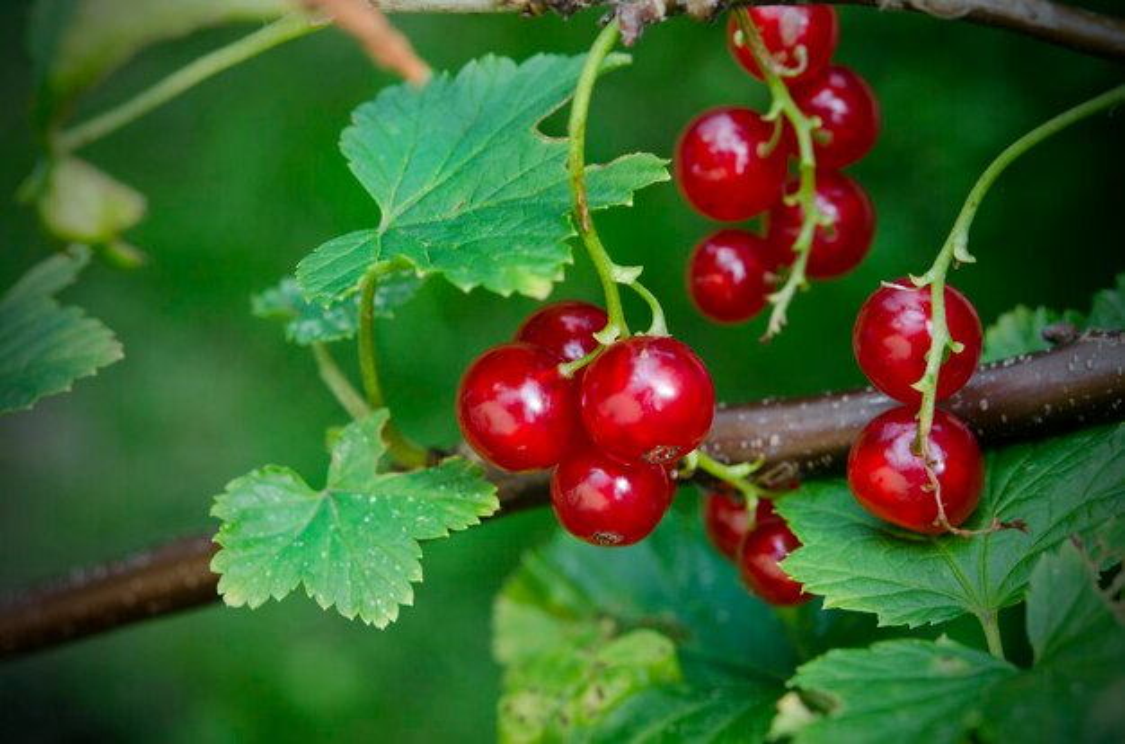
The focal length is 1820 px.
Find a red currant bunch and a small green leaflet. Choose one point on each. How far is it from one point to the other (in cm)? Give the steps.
Red currant bunch: at (590, 417), depth ≈ 12.3 cm
Small green leaflet: at (469, 180), depth ≈ 13.3 cm
Offset across the image ≈ 1.9 cm
Depth offset = 13.3 - 12.3 = 1.0 cm
Distance = √(offset across the image² + depth offset²) = √(1.9² + 1.0²) = 2.1 cm
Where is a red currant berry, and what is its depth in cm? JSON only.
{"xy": [908, 475], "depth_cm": 12.4}
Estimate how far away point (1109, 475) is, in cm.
12.6
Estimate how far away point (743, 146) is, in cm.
13.9
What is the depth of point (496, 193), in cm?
13.0
